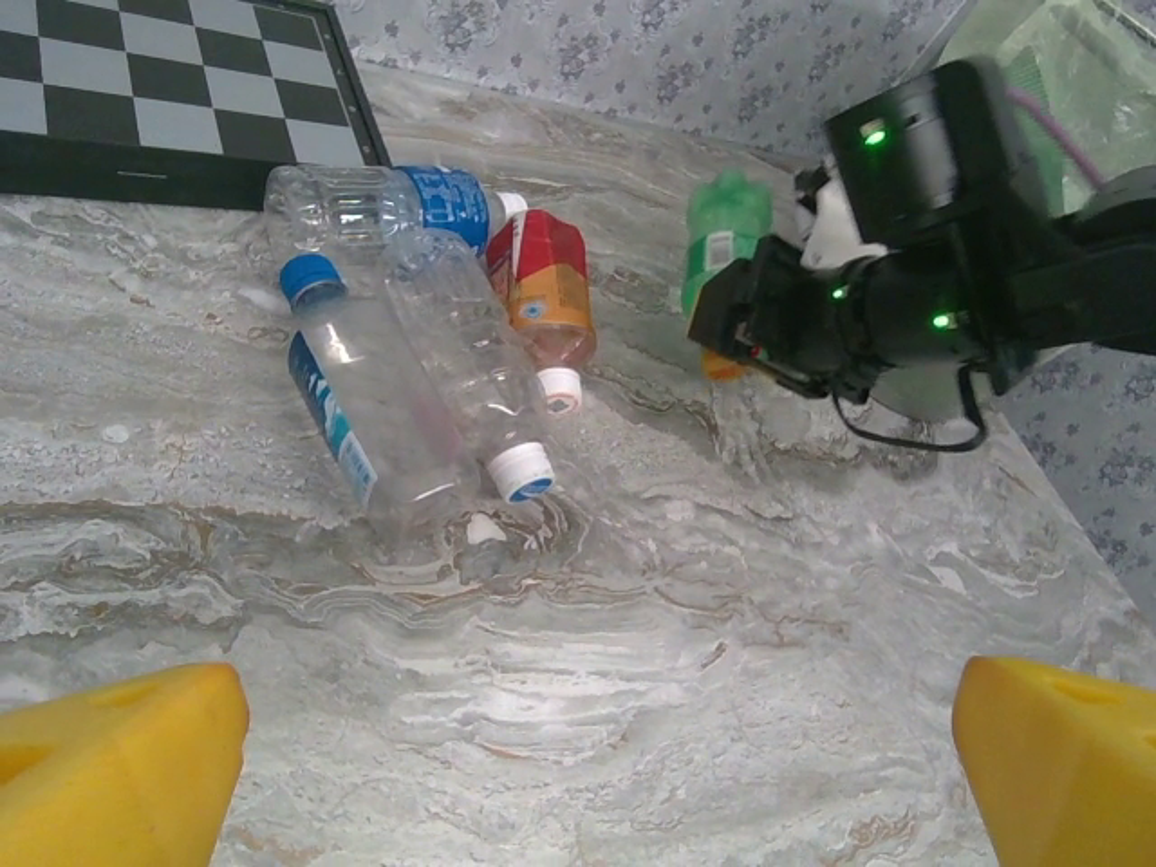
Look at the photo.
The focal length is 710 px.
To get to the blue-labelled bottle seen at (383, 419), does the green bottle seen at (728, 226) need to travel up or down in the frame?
down

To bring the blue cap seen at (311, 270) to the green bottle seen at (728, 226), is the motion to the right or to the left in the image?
right

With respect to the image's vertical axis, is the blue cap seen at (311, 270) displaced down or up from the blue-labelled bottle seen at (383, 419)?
up

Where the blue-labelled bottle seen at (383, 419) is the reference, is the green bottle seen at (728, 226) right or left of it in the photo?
right

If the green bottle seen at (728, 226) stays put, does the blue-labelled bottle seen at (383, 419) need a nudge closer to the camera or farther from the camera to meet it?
farther

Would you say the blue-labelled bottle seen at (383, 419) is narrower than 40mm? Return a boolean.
false

